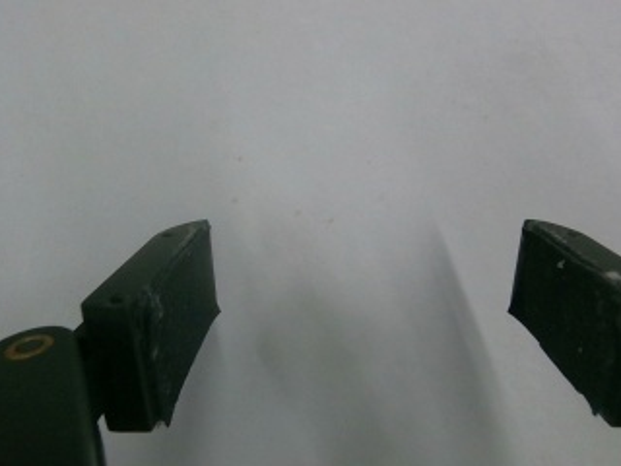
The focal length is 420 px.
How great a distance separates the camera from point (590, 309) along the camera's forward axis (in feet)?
0.232

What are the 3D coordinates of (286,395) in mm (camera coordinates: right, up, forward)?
(-6, -44, 116)

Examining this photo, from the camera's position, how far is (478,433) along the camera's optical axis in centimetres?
11.4

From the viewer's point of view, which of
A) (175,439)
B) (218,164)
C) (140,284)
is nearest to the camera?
(140,284)

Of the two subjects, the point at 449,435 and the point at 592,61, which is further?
the point at 592,61

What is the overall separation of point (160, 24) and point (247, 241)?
0.083 meters

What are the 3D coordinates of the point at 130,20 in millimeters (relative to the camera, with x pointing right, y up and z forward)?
(-60, 72, 147)

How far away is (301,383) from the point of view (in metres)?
0.117

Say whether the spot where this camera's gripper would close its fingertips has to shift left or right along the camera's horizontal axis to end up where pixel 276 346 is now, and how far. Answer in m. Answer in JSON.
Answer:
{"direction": "left", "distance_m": 0.026}

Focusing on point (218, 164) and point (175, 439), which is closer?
point (175, 439)

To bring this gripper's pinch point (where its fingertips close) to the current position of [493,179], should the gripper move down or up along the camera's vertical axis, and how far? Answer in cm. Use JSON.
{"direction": "up", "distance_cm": 2.4}

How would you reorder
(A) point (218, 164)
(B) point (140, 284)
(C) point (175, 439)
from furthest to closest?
1. (A) point (218, 164)
2. (C) point (175, 439)
3. (B) point (140, 284)

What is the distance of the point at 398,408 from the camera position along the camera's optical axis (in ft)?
0.378

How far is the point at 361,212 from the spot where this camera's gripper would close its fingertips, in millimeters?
22

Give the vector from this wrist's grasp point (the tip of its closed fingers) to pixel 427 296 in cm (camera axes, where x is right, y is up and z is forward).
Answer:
(1.8, -1.2, 1.2)

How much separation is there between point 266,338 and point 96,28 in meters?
0.118

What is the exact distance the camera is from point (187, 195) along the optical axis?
0.130 metres

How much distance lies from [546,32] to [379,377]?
138mm

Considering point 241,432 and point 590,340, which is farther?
point 241,432

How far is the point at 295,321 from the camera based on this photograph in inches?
4.76

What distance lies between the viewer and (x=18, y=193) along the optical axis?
0.425 feet

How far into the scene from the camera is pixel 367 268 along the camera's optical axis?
0.125m

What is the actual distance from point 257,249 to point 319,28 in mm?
82

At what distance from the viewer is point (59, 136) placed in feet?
0.442

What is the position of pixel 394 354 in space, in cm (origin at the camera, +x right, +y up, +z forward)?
(2.4, -3.5, 11.9)

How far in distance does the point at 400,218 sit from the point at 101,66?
108mm
